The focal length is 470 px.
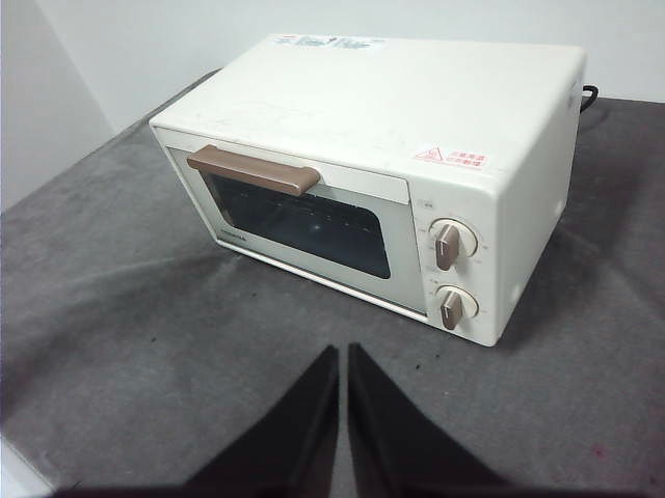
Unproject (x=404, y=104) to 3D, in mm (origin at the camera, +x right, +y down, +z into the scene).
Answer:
(53, -120, 391)

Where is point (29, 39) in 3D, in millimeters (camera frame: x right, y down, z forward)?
(-886, -592, 1329)

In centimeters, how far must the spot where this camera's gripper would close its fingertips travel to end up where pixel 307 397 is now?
3.3

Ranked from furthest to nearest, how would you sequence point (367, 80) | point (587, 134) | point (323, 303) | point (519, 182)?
point (587, 134), point (323, 303), point (367, 80), point (519, 182)

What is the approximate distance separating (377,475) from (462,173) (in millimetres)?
258

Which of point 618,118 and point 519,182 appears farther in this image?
point 618,118

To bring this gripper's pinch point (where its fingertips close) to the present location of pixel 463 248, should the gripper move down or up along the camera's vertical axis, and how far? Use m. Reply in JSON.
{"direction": "up", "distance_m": 0.029}

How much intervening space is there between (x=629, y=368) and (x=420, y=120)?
277 mm

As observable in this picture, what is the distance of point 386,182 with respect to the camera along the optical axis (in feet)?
1.121

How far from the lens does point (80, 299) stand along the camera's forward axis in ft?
2.007

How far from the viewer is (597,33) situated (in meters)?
0.632

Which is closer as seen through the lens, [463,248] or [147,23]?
[463,248]

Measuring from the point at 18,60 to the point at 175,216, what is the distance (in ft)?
3.373

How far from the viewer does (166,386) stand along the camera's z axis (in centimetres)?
48.8

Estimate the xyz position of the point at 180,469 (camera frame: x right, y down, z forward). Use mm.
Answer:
(-144, 199, 422)

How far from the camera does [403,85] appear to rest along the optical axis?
1.359 ft

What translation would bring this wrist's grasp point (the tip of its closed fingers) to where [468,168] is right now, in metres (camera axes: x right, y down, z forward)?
(0.084, -0.083, 0.191)

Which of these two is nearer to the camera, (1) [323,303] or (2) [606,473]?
(2) [606,473]

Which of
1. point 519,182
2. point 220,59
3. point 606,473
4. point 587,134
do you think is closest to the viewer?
point 519,182

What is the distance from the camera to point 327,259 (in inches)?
18.98

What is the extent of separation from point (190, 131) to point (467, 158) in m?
0.266

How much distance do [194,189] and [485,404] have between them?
1.244 ft

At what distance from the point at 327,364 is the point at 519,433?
1.107 feet

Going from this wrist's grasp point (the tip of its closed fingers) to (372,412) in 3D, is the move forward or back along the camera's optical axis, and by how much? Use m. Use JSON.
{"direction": "back", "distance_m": 0.038}

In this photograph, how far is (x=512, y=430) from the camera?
38.7cm

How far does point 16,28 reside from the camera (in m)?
1.292

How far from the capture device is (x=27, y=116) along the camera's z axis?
54.26 inches
